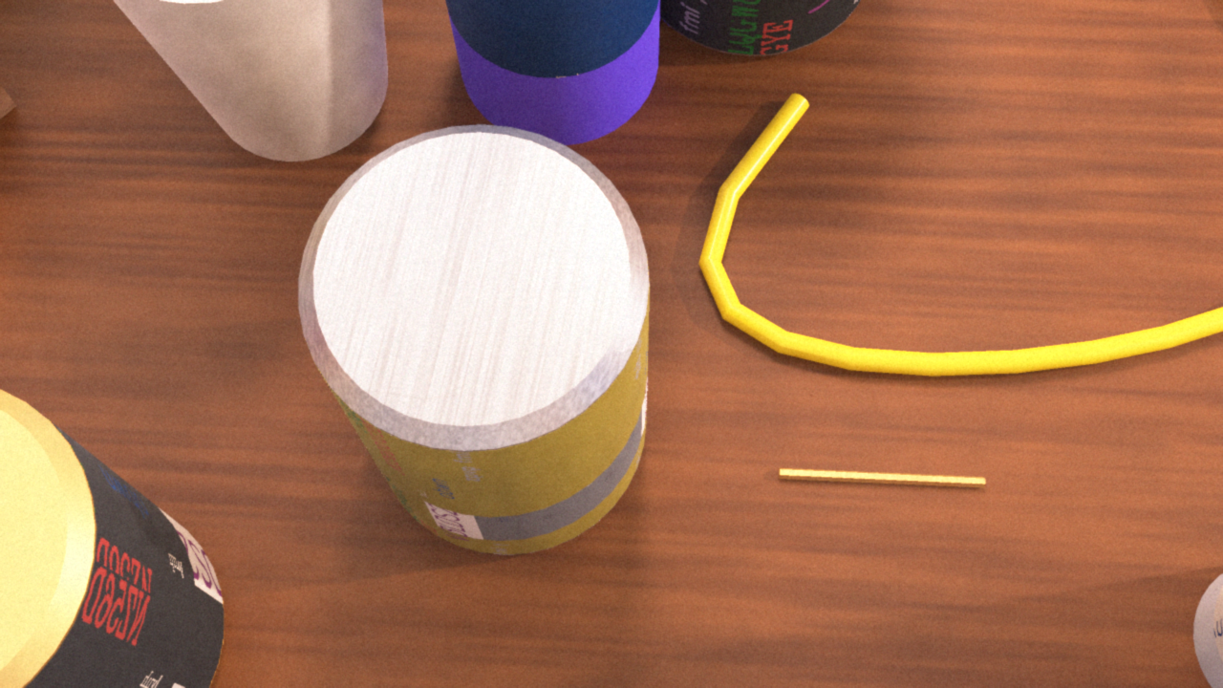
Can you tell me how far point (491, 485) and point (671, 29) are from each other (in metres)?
0.185

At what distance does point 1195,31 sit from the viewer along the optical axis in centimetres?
45.8

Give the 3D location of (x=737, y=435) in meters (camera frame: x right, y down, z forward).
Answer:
(0.035, 0.025, 0.417)

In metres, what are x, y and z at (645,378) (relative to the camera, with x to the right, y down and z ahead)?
(0.008, 0.008, 0.359)

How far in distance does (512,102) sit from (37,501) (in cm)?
18.3

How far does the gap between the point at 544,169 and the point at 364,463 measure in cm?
12.8

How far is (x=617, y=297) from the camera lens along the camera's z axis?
313 mm

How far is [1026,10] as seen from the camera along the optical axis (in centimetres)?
46.1

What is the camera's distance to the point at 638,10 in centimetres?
40.0

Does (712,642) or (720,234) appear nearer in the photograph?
(712,642)

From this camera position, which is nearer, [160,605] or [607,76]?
[160,605]

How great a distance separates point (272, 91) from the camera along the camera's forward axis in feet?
1.305

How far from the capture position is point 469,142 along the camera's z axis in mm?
326

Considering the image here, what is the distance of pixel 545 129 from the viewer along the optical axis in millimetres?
439

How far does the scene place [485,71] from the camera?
16.54 inches

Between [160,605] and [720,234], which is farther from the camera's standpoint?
[720,234]

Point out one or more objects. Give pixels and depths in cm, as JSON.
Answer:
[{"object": "can", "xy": [485, 333], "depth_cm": 31.1}]

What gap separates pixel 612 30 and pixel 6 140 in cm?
19.0
